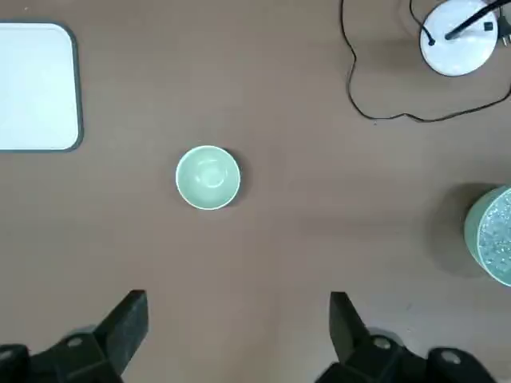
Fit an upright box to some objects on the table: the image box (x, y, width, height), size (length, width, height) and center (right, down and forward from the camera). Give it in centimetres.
small green bowl: [176, 145, 65, 65]; [12.1, 12.0, 3.7]; [-9.1, -2.8, 61.5] cm

